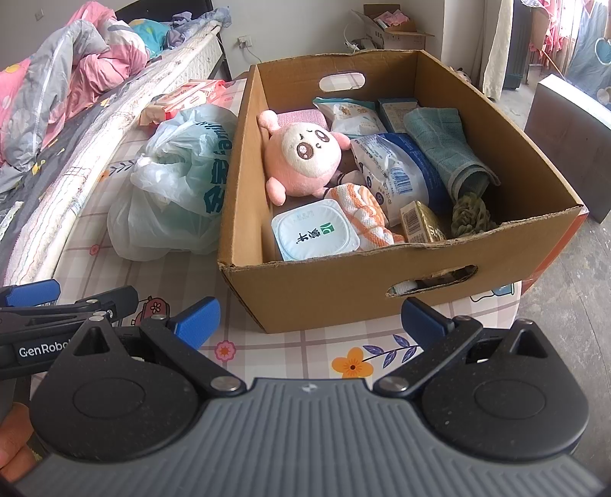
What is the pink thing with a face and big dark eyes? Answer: It is a plush toy.
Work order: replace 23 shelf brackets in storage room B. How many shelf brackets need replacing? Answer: 23 brackets
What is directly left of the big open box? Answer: A translucent plastic bag with blue-green printing is next to it.
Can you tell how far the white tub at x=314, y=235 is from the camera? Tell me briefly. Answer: Maybe 23.1 centimetres.
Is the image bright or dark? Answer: Bright, evenly lit
